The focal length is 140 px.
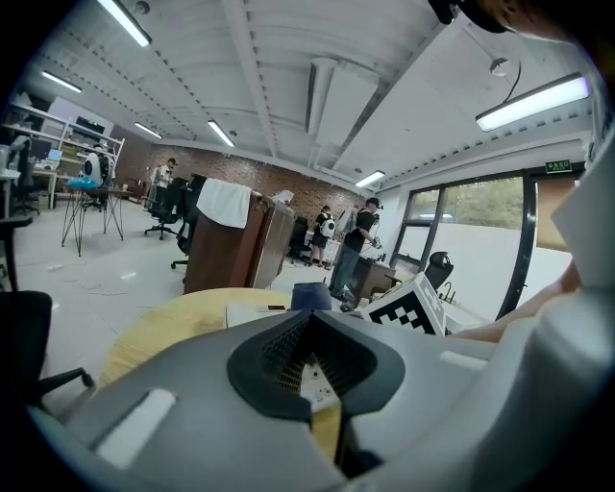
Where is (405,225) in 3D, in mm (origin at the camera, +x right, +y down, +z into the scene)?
(2318, -389, 3091)

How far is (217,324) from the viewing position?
25.6 cm

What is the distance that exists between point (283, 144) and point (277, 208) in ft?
10.712

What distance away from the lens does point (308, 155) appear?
11.871 feet

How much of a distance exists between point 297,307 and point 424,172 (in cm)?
348.8

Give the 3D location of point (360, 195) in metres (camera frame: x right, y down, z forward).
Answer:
(1.643, -1.469, 4.360)

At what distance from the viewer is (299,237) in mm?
3743

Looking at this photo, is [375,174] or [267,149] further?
[267,149]

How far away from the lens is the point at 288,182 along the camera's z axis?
4102 millimetres

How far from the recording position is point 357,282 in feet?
7.080

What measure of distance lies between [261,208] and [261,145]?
155.07 inches

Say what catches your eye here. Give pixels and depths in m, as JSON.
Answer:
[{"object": "cloth", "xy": [309, 294], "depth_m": 0.236}]

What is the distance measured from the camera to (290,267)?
9.597 feet

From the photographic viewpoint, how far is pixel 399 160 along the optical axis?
8.450 feet

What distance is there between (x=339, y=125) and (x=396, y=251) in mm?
2921

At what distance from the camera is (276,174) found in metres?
4.042

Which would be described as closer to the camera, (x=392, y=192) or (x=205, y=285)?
(x=205, y=285)

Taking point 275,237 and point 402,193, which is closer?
point 275,237
